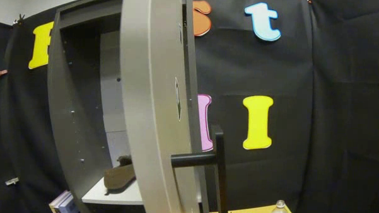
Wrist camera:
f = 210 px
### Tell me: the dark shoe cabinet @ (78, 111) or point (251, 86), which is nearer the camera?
The dark shoe cabinet @ (78, 111).

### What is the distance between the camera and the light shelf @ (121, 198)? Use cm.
48.9cm.

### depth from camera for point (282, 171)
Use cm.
98.2cm.

